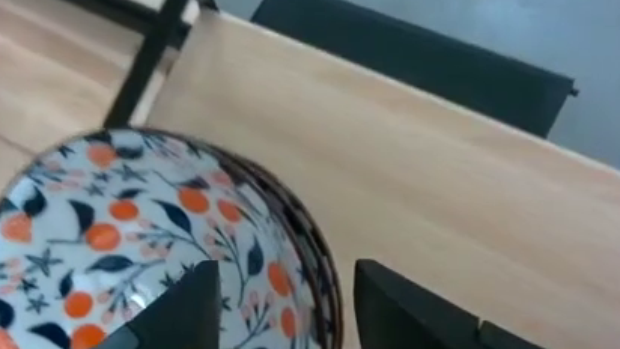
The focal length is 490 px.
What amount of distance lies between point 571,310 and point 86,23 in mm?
422

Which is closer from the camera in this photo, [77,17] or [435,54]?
[77,17]

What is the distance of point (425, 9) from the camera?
124.7cm

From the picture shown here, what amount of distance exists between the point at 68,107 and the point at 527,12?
111.5 centimetres

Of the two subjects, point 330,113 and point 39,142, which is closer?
point 330,113

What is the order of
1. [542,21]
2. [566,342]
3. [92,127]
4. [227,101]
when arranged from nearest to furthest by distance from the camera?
1. [566,342]
2. [227,101]
3. [92,127]
4. [542,21]

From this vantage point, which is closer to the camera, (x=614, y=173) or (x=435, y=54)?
(x=614, y=173)

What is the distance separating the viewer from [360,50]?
30.28 inches

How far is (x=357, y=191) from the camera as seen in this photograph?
0.211 m

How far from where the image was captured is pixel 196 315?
0.075 meters

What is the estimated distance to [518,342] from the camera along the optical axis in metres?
0.072

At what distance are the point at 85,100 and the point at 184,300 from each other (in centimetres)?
38.7

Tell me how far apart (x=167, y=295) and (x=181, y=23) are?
16.0 centimetres

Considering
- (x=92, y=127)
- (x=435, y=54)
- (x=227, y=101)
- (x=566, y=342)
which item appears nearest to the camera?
(x=566, y=342)

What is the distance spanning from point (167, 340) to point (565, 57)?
4.236ft

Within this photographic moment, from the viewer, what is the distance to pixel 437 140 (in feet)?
0.684

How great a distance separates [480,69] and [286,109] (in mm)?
576

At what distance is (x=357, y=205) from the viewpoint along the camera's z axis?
21.0cm

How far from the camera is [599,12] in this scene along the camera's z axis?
1.196 meters

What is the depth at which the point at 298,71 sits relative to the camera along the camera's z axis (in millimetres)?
223

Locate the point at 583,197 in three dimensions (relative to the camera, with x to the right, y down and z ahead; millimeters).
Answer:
(102, 9, 197)

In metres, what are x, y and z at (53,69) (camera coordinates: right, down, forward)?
(-0.232, -0.095, 0.423)

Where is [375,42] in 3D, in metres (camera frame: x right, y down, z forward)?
(0.095, -0.197, 0.768)
